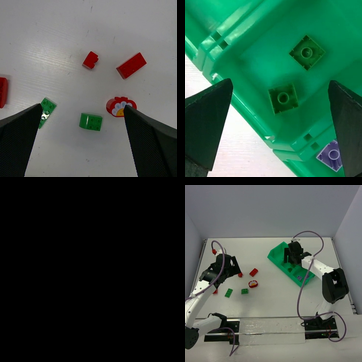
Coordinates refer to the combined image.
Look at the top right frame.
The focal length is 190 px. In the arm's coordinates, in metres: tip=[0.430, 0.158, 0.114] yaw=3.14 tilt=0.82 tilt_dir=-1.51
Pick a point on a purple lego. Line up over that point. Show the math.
Purple lego: pixel (334, 156)
Spot straight below the gripper: (288, 71)
Gap right in the image ≈ 0.055 m
Gap up in the image ≈ -0.101 m
Image right, in the arm's axes = (cos(yaw), sin(yaw)) = (cos(3.14), sin(3.14)) = (-1.000, 0.002)
Image up, in the arm's axes = (-sin(yaw), cos(yaw)) = (-0.002, -1.000)
Move = gap right · image right + gap up · image up = 0.055 · (-1.000, 0.002) + (-0.101) · (-0.002, -1.000) = (-0.055, 0.101) m
Goal = tip + move = (0.430, 0.158) + (-0.055, 0.101) = (0.375, 0.259) m
Length of the move = √((-0.055)² + 0.101²) = 0.115 m
Already lined up (within 0.02 m)? 0.115 ≥ 0.02, so no
